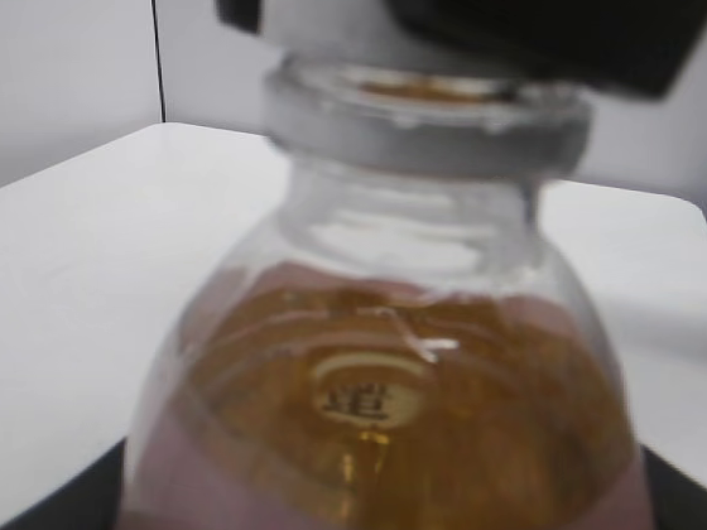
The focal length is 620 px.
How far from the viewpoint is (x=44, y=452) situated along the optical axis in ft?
0.908

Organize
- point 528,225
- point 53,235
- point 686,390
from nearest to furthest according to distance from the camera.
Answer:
point 686,390 < point 53,235 < point 528,225

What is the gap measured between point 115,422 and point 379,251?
0.734 ft

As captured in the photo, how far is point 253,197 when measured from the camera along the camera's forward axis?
540 millimetres

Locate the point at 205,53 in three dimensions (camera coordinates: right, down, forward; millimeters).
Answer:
(-161, -230, 669)

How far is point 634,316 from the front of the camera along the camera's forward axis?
40.0 cm

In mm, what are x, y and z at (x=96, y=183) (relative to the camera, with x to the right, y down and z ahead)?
(-226, -72, 548)

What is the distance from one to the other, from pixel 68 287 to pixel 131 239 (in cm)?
7.2

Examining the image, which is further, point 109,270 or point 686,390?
point 109,270

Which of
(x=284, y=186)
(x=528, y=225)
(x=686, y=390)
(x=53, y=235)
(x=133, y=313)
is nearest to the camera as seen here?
(x=686, y=390)

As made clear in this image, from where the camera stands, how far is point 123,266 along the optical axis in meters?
0.422

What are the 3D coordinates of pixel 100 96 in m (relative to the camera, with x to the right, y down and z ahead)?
(-0.261, -0.174, 0.641)

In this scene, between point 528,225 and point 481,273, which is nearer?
point 481,273

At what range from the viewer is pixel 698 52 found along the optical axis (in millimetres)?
537

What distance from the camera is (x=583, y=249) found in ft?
1.575

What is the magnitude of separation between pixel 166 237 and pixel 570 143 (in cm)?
39.5

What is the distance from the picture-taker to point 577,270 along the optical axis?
44.8 centimetres

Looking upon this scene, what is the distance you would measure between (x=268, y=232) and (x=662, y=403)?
28.8 cm

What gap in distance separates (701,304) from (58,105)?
579 millimetres

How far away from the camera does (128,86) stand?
2.184 ft

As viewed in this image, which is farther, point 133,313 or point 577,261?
point 577,261

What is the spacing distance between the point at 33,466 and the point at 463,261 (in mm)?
296

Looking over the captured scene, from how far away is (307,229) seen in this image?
0.479 m
